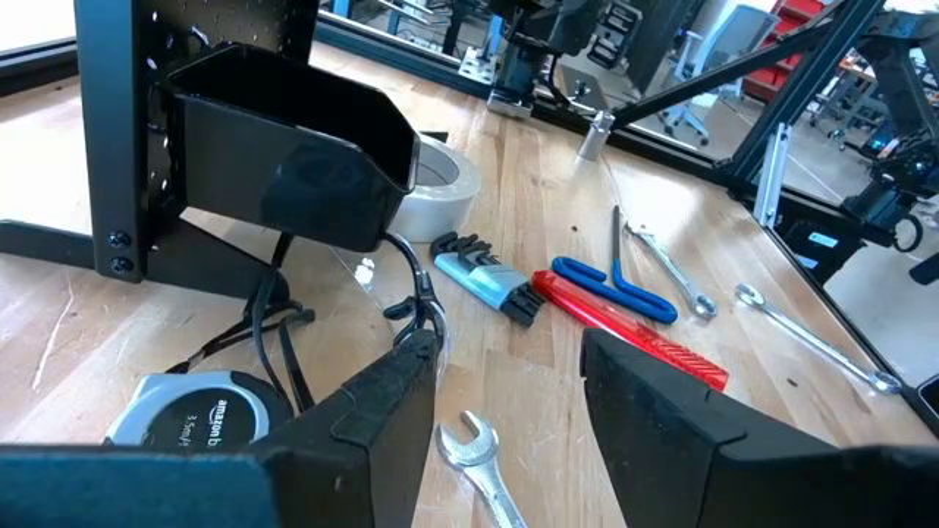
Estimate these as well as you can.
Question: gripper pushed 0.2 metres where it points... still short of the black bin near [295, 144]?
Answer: no

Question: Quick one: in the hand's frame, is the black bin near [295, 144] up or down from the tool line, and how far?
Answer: up 0.038 metres

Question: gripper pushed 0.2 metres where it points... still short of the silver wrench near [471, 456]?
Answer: no

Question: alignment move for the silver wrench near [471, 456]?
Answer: left 0.011 metres / down 0.100 metres

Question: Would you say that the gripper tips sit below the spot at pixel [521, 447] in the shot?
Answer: no

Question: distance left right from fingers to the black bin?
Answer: left 0.080 metres

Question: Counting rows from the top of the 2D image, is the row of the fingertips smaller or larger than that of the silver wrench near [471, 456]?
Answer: smaller

